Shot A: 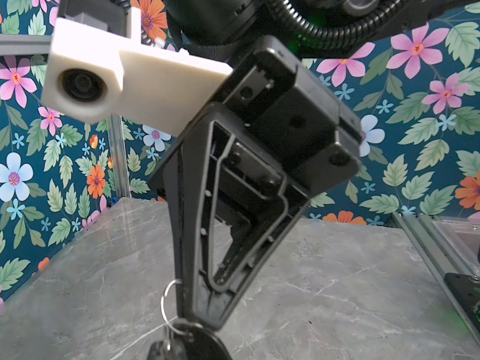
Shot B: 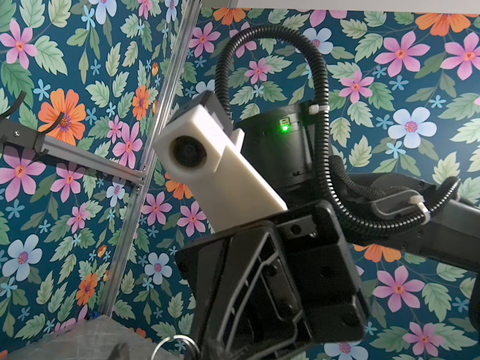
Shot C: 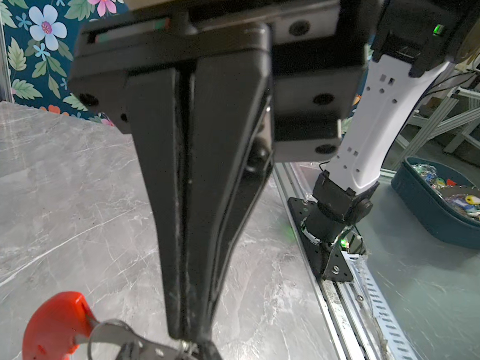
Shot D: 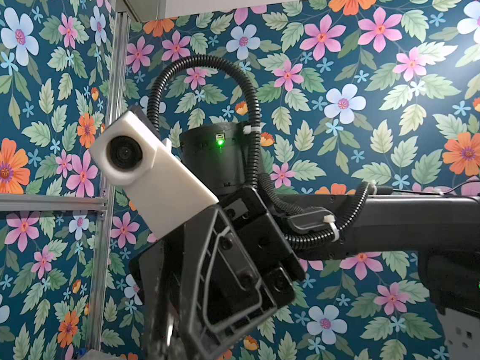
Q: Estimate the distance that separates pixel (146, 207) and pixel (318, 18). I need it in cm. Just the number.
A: 78.4
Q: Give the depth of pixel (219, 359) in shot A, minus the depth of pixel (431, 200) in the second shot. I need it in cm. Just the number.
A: -17.4
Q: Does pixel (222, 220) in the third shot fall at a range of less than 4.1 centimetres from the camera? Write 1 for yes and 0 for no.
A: 0
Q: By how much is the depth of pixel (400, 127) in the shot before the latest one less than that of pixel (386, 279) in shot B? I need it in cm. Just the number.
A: 28.9
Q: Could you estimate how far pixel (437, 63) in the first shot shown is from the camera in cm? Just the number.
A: 67.8
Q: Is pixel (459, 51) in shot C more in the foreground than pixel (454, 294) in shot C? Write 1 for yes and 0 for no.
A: 1
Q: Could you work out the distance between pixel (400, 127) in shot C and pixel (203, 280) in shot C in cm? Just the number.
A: 44.0
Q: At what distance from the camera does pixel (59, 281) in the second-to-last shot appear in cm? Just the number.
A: 33.9
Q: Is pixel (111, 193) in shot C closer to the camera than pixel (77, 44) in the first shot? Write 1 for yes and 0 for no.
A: 0
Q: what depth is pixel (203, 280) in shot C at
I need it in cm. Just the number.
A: 8.5
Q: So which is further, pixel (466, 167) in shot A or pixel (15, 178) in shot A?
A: pixel (466, 167) in shot A
